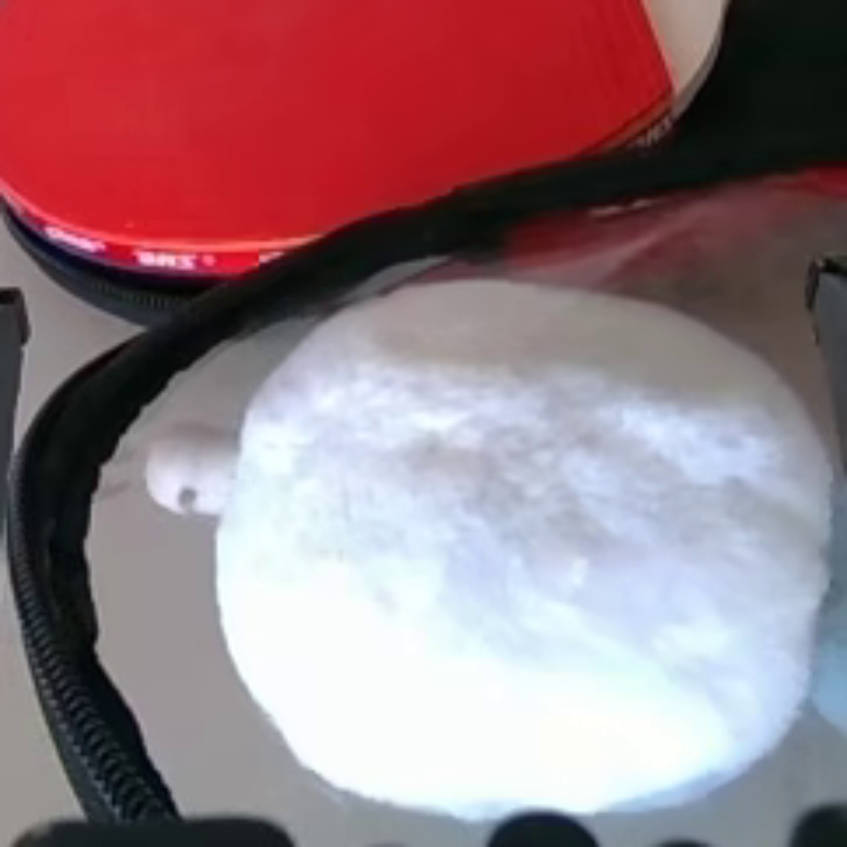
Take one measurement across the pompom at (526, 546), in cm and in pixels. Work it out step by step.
Physical size ≈ 7.6 cm
Endpoints: (453, 280), (601, 813)
Size in pixels = √((601 - 453)² + (813 - 280)²) = 553 px
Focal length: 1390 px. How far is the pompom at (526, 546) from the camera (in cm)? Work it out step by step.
Depth = focal length · physical size / size in pixels = 1390 · 7.6 / 553 = 19.1 cm
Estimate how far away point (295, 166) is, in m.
0.277
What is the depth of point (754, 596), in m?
0.184
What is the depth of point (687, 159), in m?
0.240
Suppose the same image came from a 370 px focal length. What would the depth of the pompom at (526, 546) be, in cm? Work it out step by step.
Depth = focal length · physical size / size in pixels = 370 · 7.6 / 553 = 5.1 cm
